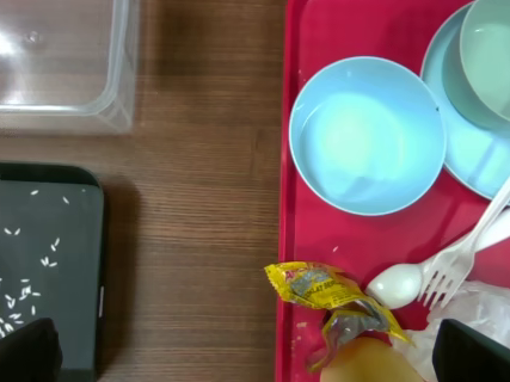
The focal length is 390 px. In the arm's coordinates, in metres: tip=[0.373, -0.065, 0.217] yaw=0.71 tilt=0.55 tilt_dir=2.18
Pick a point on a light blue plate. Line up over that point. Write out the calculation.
Light blue plate: pixel (484, 152)
Where the gripper would land: (231, 268)
Gap right in the picture ~ 0.218 m
Gap up in the picture ~ 0.102 m
Picture right, in the arm's axes = (cos(yaw), sin(yaw)) = (cos(0.71), sin(0.71)) = (0.758, 0.652)
Picture up, in the arm's axes = (-sin(yaw), cos(yaw)) = (-0.652, 0.758)
Move = gap right * picture right + gap up * picture up = 0.218 * (0.758, 0.652) + 0.102 * (-0.652, 0.758) = (0.099, 0.219) m
New position = tip + move = (0.373, -0.065) + (0.099, 0.219) = (0.472, 0.154) m
Length of the move = sqrt(0.099**2 + 0.219**2) = 0.240 m
Lined up already (within 0.02 m)? 0.240 >= 0.02, so no
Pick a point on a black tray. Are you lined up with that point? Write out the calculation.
Black tray: pixel (49, 219)
Where the gripper would land: (231, 268)
Gap right in the picture ~ -0.148 m
Gap up in the picture ~ 0.038 m
Picture right, in the arm's axes = (cos(yaw), sin(yaw)) = (cos(0.71), sin(0.71)) = (0.758, 0.652)
Picture up, in the arm's axes = (-sin(yaw), cos(yaw)) = (-0.652, 0.758)
Move = gap right * picture right + gap up * picture up = -0.148 * (0.758, 0.652) + 0.038 * (-0.652, 0.758) = (-0.137, -0.068) m
New position = tip + move = (0.373, -0.065) + (-0.137, -0.068) = (0.236, -0.133) m
Length of the move = sqrt((-0.137)**2 + (-0.068)**2) = 0.153 m
Lined up (within 0.02 m)? 0.153 >= 0.02, so no
